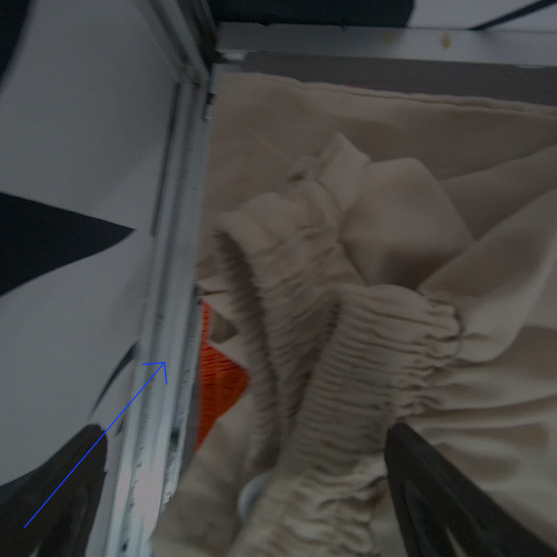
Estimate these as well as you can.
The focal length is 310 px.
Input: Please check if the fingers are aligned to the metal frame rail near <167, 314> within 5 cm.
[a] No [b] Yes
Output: a
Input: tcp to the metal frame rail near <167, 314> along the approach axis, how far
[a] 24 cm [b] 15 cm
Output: b
